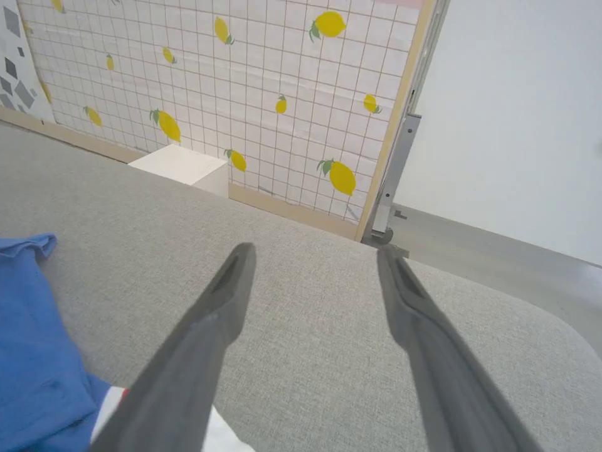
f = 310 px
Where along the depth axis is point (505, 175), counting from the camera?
About 870 millimetres.
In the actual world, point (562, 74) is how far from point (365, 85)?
About 474 millimetres.
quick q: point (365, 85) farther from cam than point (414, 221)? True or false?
False.
